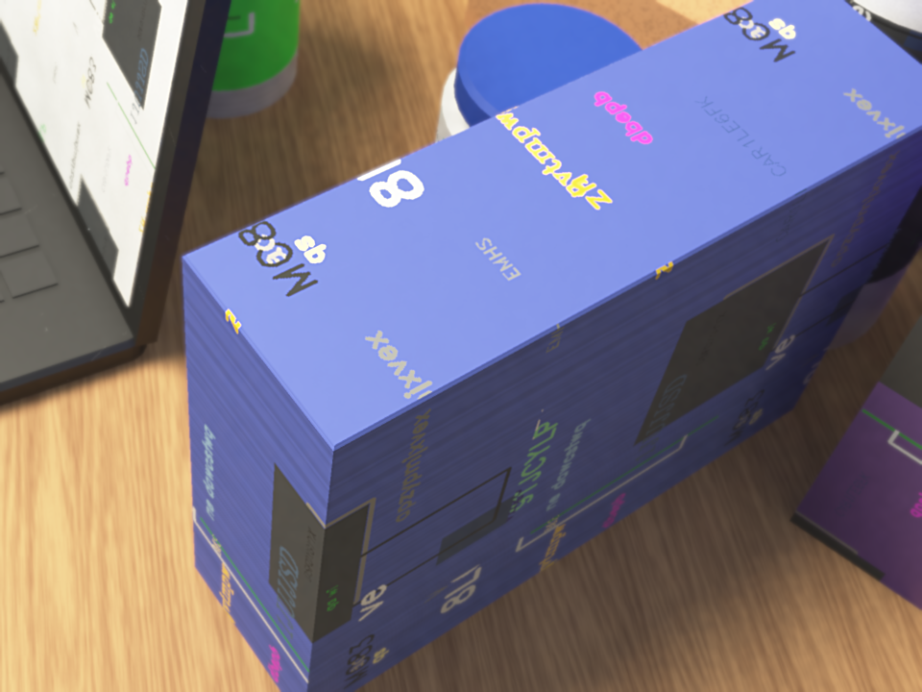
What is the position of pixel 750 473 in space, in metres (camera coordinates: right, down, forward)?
(0.103, 0.045, 0.502)

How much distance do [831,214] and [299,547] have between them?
0.563 ft

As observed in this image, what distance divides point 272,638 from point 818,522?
192mm

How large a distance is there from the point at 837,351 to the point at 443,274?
0.834ft

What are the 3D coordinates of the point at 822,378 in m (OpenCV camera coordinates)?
(0.136, 0.012, 0.531)

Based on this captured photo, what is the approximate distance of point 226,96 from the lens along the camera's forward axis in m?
0.561

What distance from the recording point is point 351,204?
34.3cm

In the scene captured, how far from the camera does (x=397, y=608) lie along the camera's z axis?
40.3 cm

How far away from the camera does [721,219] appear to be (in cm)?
35.7

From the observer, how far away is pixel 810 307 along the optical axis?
0.442 meters

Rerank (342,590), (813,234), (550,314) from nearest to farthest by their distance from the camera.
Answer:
(550,314) → (342,590) → (813,234)

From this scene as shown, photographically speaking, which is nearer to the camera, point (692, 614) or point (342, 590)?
point (342, 590)

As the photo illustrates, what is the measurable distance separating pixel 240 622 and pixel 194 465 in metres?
0.062

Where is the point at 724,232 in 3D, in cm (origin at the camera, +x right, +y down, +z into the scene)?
(6.6, -2.8, 35.4)

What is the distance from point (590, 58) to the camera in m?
0.450

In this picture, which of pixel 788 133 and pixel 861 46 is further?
pixel 861 46

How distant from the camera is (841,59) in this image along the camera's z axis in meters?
0.400

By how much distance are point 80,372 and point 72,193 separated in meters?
0.069

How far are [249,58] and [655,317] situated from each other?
9.83 inches

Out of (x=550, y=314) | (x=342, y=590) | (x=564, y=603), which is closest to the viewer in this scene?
(x=550, y=314)

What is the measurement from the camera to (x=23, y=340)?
0.480 m

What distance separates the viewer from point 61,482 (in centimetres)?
46.4
